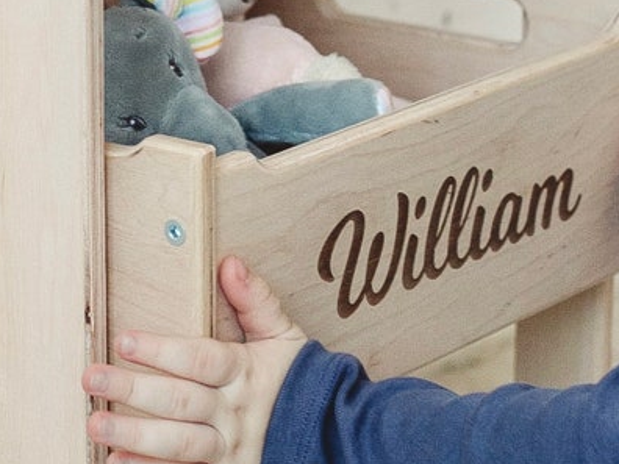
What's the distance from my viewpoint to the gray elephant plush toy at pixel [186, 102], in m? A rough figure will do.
Approximately 1.6 m
